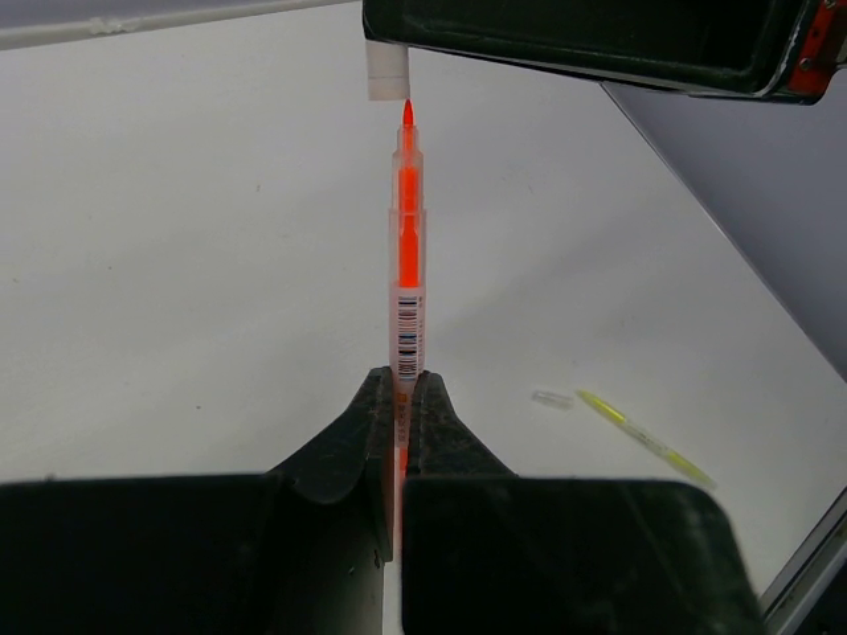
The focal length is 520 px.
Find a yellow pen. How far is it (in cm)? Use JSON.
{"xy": [675, 459], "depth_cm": 45.1}
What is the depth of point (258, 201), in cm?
43.1
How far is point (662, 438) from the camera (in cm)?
45.7
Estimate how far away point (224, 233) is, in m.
0.409
